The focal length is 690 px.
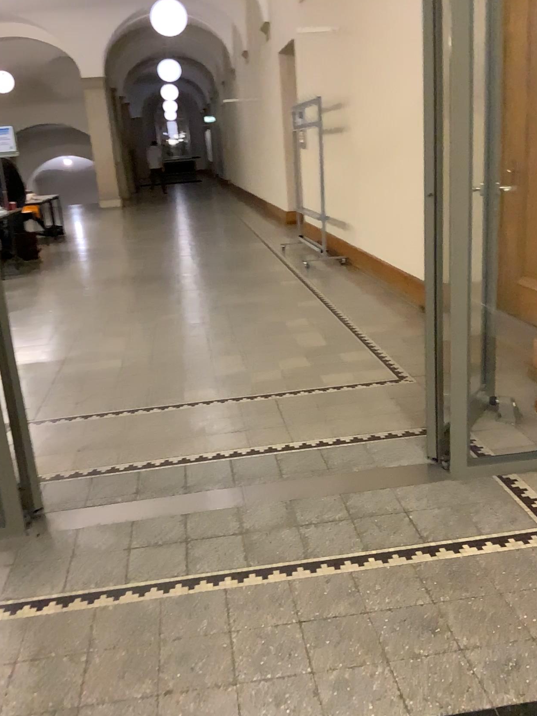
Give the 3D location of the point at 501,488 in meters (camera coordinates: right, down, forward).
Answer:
(0.88, 0.49, 2.62)

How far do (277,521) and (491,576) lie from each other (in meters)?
0.77

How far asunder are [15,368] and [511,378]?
2.46 m

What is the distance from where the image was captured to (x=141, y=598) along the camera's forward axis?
216cm

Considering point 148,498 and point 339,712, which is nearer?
point 339,712

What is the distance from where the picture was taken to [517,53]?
4412mm

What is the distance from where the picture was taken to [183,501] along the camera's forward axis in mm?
2732

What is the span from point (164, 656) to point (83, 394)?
7.70 feet

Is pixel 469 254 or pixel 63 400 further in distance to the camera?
pixel 63 400

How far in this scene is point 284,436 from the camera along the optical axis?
3261 millimetres

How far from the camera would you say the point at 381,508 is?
2.59 m

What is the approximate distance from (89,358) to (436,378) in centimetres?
275

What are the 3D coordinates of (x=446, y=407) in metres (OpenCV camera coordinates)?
(0.69, 0.19, 2.68)

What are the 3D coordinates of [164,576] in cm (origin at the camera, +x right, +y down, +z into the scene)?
(-34, 71, 226)

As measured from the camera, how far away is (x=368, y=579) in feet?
7.15

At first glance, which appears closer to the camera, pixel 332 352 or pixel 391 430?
pixel 391 430

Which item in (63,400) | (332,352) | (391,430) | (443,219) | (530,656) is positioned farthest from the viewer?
(332,352)

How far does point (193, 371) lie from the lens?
4.26 meters

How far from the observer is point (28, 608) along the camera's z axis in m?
2.15

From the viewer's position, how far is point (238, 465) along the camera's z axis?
9.86 feet

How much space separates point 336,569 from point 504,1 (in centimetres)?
373

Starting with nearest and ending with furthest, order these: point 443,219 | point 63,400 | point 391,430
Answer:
point 443,219
point 391,430
point 63,400

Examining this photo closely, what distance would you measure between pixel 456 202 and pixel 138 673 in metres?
1.82
